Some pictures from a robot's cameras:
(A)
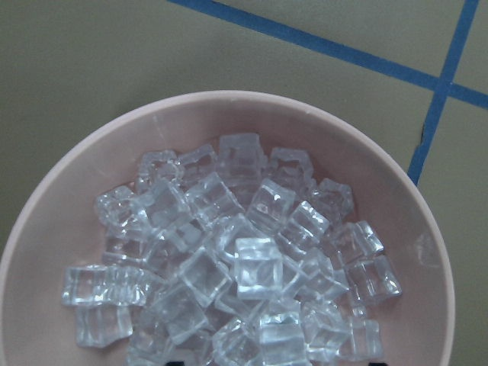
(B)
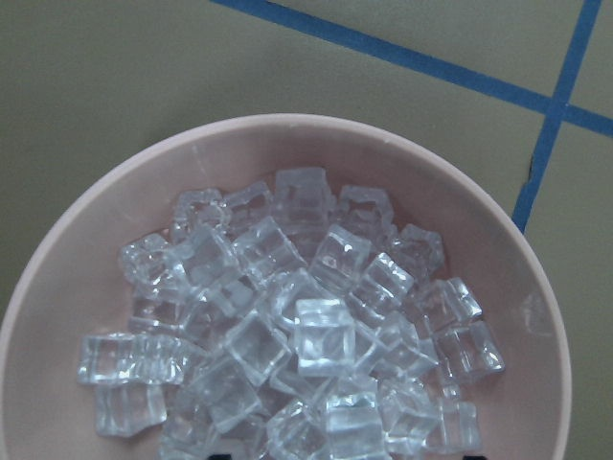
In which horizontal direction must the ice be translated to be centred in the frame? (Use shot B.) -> right
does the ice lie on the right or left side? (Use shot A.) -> left
